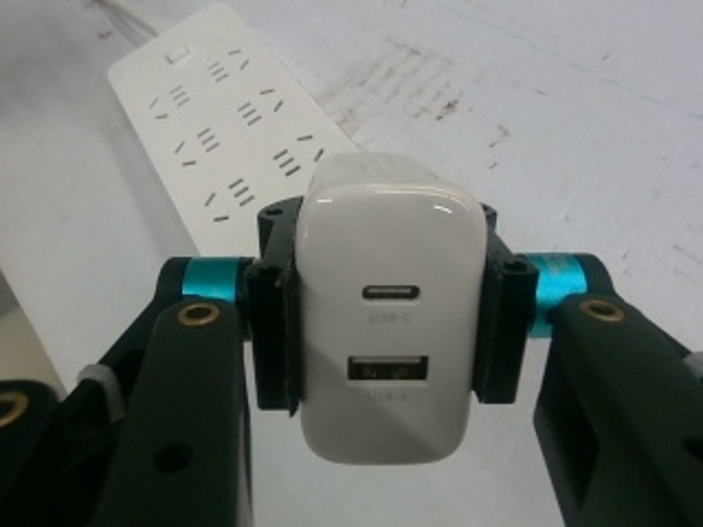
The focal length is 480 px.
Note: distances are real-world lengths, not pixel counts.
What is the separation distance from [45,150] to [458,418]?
328mm

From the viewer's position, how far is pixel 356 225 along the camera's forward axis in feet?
0.28

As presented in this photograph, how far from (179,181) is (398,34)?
0.16 metres

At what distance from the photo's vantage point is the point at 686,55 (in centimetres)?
24.2

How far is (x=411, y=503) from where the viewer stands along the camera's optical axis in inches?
6.96

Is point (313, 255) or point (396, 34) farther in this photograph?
point (396, 34)

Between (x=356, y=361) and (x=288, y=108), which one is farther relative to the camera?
(x=288, y=108)

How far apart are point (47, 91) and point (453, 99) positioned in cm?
29.1

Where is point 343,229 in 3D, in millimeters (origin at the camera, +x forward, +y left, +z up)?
(84, 1, 6)

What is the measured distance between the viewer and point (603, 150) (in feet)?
0.75

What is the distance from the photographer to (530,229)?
21.7 cm

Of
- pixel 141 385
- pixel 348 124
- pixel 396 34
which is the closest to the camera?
pixel 141 385

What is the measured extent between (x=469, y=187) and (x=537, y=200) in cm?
3.1

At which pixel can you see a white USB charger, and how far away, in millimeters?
(389, 315), 89 millimeters

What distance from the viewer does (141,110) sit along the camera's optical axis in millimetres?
262

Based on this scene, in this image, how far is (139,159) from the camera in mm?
287

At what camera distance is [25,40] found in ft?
1.23

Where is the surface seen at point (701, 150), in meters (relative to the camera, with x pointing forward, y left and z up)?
(0.218, -0.156, 0.051)
